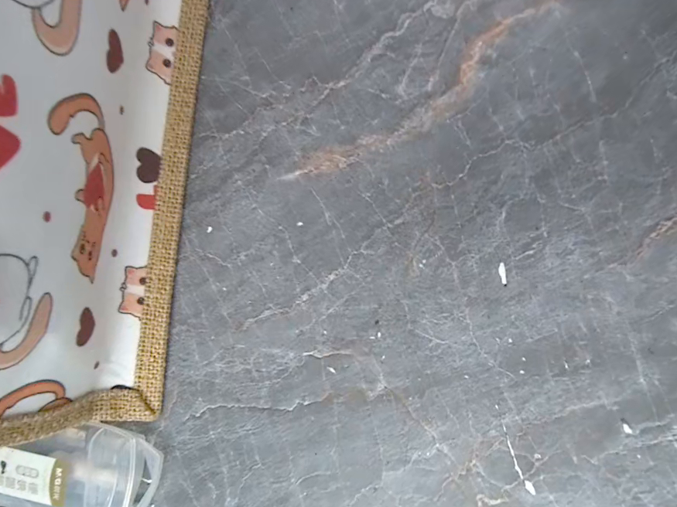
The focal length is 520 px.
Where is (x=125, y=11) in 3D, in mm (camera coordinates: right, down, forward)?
(-84, -92, 253)

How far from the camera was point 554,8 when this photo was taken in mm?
222

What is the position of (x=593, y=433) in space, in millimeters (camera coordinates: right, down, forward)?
(109, 72, 200)

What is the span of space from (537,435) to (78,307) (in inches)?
7.86

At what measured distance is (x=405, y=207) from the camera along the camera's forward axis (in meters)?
0.240

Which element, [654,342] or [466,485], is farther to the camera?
[466,485]

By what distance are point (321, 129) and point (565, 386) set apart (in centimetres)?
15.6

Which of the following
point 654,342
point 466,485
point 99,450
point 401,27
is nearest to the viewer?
point 654,342

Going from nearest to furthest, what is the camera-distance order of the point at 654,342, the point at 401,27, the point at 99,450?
the point at 654,342 → the point at 401,27 → the point at 99,450

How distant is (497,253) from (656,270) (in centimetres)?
6.8

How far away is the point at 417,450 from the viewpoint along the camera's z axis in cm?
22.9

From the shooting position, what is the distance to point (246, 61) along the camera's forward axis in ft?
0.900

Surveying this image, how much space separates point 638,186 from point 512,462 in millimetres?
124

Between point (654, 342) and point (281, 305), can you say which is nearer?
point (654, 342)

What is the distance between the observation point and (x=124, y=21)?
0.254m

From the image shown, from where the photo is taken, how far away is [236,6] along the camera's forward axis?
0.278m

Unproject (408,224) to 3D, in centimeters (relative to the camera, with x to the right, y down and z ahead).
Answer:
(3.3, -1.2, 23.9)

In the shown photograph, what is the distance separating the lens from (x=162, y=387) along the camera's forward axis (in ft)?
0.914

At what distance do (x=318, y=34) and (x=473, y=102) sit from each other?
0.080m

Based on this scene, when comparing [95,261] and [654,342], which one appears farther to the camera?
[95,261]

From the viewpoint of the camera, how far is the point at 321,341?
0.250m

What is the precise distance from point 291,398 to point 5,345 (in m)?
0.107

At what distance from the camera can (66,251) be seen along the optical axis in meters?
0.228
